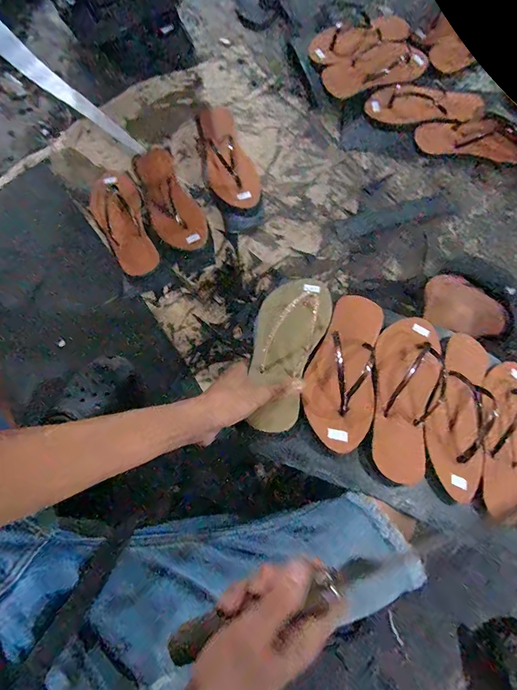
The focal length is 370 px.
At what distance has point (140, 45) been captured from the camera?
85.3cm

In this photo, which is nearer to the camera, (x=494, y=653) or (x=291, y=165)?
(x=494, y=653)

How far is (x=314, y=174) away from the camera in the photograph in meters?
0.717

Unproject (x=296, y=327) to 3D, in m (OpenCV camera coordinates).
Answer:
(0.053, -0.024, 0.508)

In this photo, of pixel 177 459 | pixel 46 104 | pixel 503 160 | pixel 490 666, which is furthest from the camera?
pixel 46 104

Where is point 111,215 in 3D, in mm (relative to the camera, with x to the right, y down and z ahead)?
(-282, -248, 700)

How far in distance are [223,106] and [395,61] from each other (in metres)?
0.353

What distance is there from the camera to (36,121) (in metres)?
0.812

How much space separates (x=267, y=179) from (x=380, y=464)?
559mm

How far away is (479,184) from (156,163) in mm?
644

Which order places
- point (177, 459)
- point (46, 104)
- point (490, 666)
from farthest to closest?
point (46, 104), point (490, 666), point (177, 459)

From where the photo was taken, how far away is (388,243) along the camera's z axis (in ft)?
2.241

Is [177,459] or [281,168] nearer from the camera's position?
[177,459]

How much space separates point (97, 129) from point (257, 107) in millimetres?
339

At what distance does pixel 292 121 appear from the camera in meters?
0.746

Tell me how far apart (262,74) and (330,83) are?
0.149 meters

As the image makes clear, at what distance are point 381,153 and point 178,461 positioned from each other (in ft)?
2.278

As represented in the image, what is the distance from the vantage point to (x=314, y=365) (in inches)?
19.17

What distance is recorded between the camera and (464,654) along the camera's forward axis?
1.705 feet

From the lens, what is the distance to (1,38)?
2.561ft

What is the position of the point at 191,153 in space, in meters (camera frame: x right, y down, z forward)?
(-0.135, -0.389, 0.743)

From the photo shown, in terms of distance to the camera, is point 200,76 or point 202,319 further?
point 200,76

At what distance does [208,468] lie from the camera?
0.437m
